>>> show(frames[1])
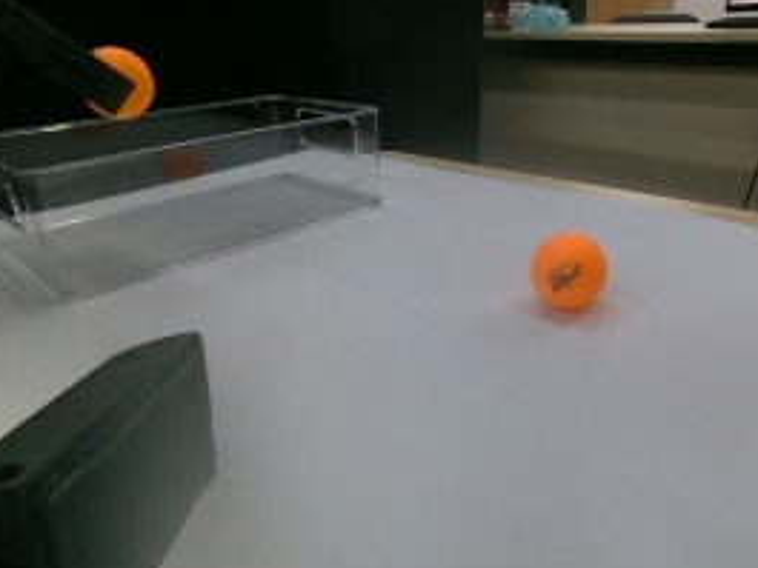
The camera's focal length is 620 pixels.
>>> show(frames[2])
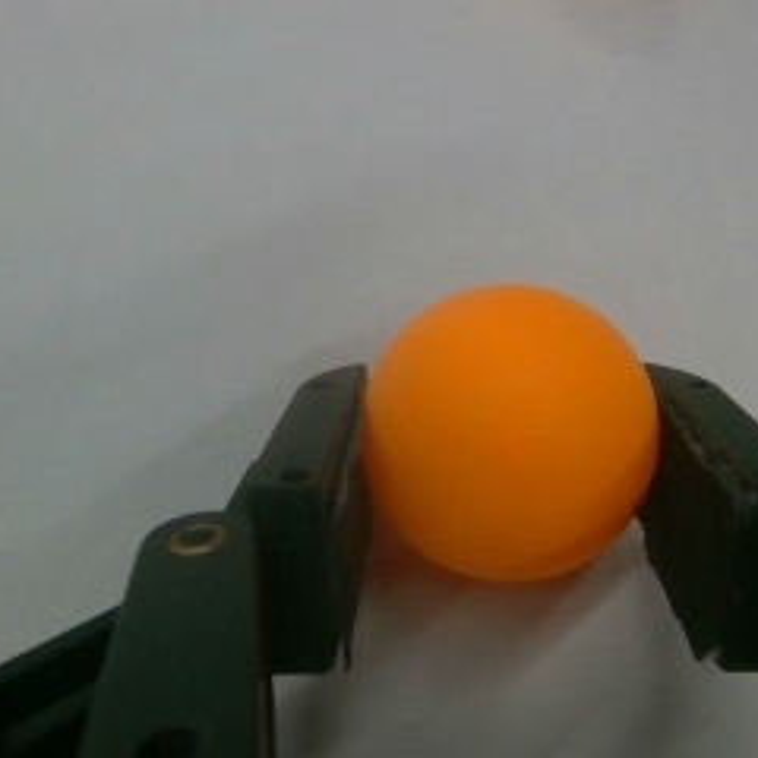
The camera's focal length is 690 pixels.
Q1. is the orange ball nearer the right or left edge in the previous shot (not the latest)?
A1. right

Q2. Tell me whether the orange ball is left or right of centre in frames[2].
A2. right

